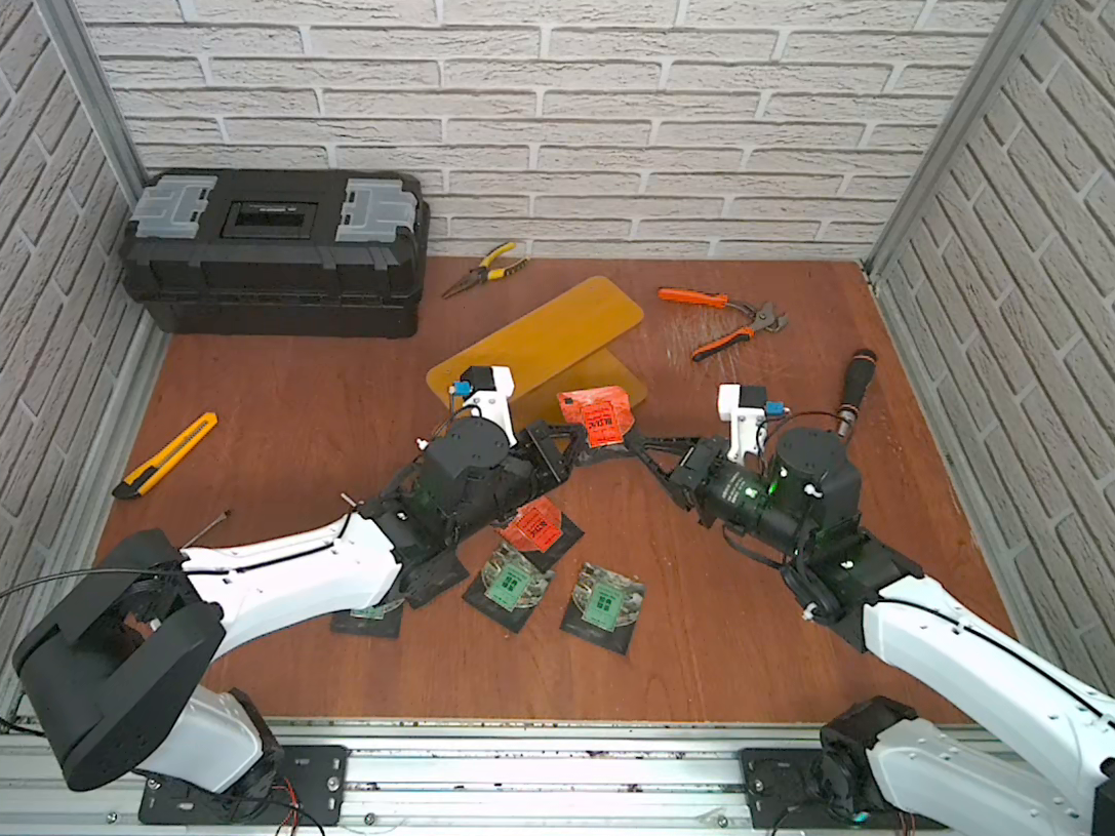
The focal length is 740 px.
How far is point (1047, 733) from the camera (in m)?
0.462
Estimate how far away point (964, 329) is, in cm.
105.5
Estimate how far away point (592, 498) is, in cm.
96.9
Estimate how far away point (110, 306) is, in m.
1.087
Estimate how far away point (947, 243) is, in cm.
109.7
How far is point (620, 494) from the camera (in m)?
0.971
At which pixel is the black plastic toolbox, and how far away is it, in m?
(341, 254), 1.003 m
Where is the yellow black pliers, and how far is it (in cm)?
(467, 281), 119.8 cm
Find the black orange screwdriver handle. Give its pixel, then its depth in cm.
(861, 366), 108.1 cm
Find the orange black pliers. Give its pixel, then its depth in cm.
(764, 319), 114.5 cm
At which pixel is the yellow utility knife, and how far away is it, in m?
(166, 453), 0.986 m
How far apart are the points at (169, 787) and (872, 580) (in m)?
0.701
